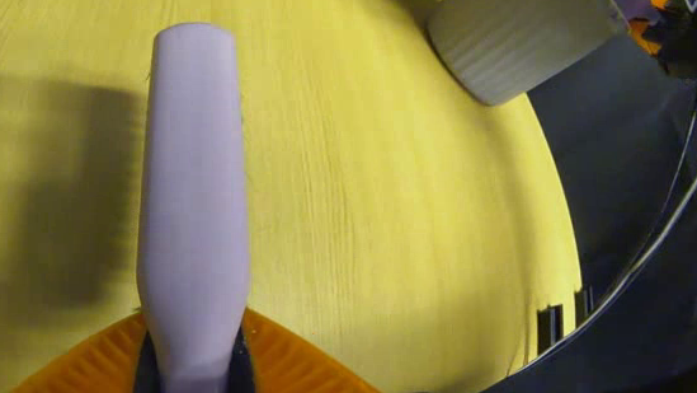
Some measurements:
[request] What's the camera's distance to the garbage bin located at [522, 12]? Round it.
[reply] 16 inches
[request] Estimate depth: the surface at [295, 304]. Round it.
[reply] 10 inches
[request] What is the distance between the camera and the broom located at [192, 197]? Round it.
[reply] 4 inches
